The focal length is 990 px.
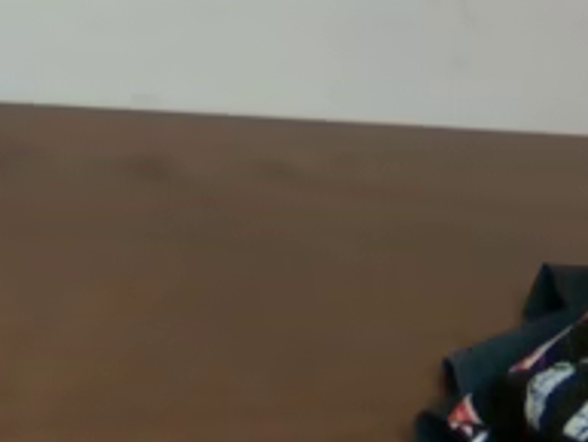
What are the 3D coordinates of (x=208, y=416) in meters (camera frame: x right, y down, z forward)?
(-0.033, 0.075, 0.387)

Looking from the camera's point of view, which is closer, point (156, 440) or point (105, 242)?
point (156, 440)

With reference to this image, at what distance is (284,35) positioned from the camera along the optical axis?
632 millimetres

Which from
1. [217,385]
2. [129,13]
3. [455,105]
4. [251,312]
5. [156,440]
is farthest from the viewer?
[455,105]

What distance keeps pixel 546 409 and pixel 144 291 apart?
0.200m

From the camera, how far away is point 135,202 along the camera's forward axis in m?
0.525

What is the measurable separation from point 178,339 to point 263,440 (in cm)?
6.5

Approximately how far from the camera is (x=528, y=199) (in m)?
0.614

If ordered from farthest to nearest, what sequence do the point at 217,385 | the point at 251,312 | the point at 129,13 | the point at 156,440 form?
1. the point at 129,13
2. the point at 251,312
3. the point at 217,385
4. the point at 156,440

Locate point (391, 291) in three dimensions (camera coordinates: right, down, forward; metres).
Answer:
(0.043, 0.033, 0.496)

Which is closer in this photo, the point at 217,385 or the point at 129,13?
the point at 217,385

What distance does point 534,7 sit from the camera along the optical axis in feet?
2.176

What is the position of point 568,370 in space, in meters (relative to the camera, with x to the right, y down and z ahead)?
(0.077, 0.044, 0.320)

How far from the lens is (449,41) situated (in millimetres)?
661

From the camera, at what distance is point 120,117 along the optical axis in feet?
2.025

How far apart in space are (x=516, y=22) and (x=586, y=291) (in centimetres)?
25.3

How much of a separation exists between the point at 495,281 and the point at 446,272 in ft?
0.076

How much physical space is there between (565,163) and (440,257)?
16.8 centimetres

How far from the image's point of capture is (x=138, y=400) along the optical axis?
1.261ft

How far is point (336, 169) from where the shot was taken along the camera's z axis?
1.993 feet

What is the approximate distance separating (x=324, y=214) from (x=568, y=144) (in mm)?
217

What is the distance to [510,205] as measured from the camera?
602mm
